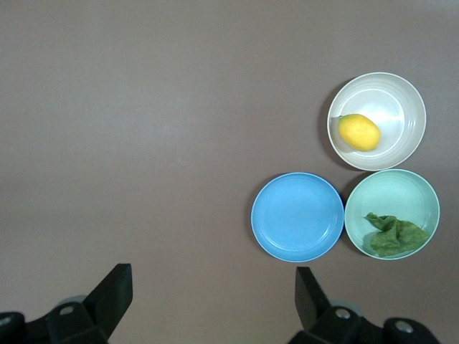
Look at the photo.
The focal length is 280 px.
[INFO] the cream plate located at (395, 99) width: 7.8in
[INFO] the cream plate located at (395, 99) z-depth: 22.4in
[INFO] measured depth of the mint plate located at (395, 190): 23.4in
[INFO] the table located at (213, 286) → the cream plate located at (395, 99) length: 22.4in
